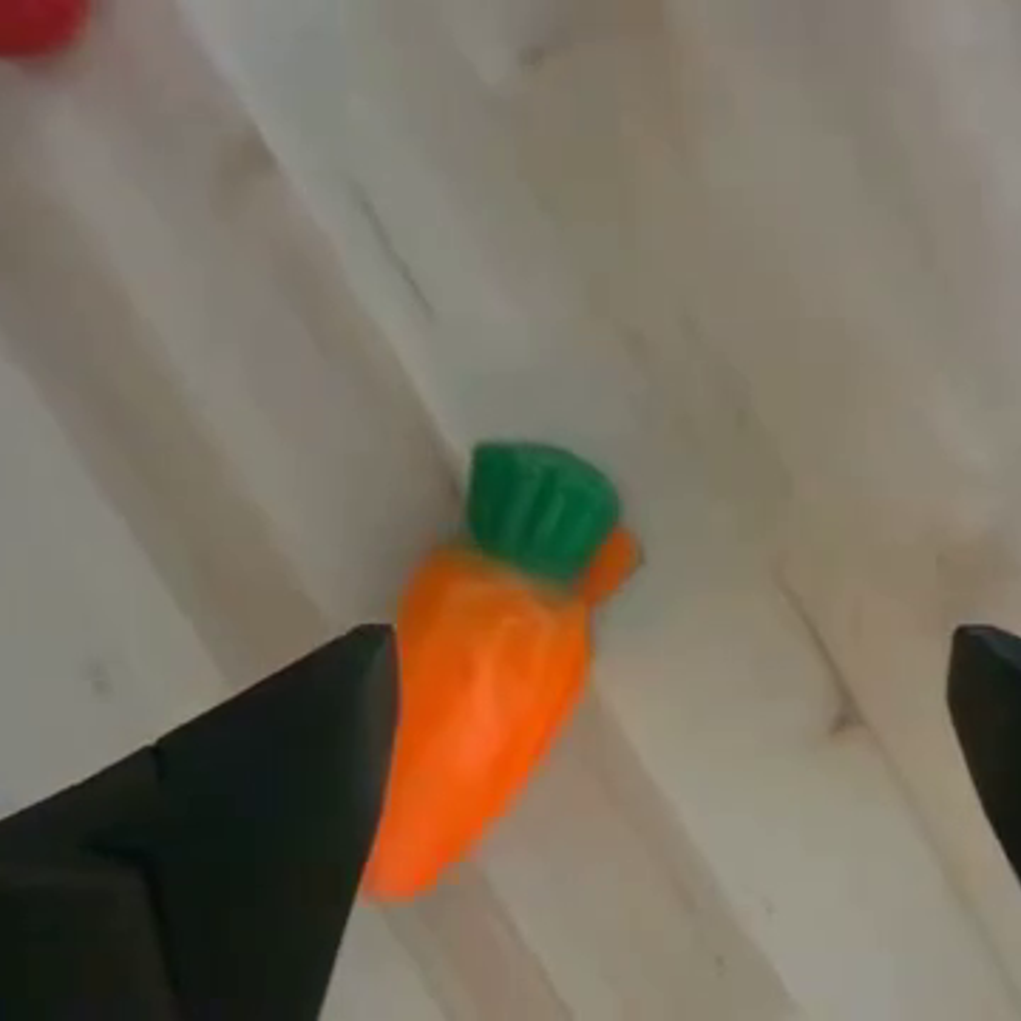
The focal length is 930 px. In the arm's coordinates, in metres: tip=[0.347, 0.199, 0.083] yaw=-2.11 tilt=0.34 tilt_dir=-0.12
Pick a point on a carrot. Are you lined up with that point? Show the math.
Carrot: pixel (494, 611)
Where the gripper would land: (724, 574)
Error right in the image ≈ -0.040 m
Error up in the image ≈ -0.003 m
Image right, in the arm's axes = (cos(yaw), sin(yaw)) = (cos(-2.11), sin(-2.11)) = (-0.513, -0.858)
Image up, in the arm's axes = (-sin(yaw), cos(yaw)) = (0.858, -0.513)
Move = error right × image right + error up × image up = -0.040 × (-0.513, -0.858) + (-0.003) × (0.858, -0.513) = (0.018, 0.036) m
Target = tip + move = (0.347, 0.199) + (0.018, 0.036) = (0.365, 0.235) m
Distance to move = √(0.018² + 0.036²) = 0.040 m
Lined up (within 0.02 m)? 0.040 ≥ 0.02, so no
